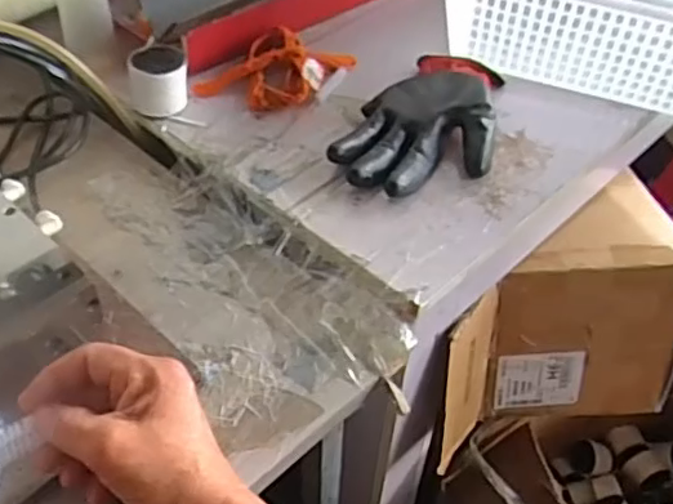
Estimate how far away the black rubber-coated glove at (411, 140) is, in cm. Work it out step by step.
Edges: (327, 148), (495, 147)
Actual size ≈ 14.8 cm
Size in pixels = sqrt((495 - 327)^2 + (148 - 147)^2) = 168 px
Focal length ≈ 730 px
Depth = focal length * actual size / size in pixels = 730 * 14.8 / 168 = 64.3 cm
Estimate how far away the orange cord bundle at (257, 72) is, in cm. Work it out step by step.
Edges: (192, 93), (355, 59)
Actual size ≈ 15.7 cm
Size in pixels = sqrt((355 - 192)^2 + (93 - 59)^2) = 167 px
Depth = focal length * actual size / size in pixels = 730 * 15.7 / 167 = 68.6 cm
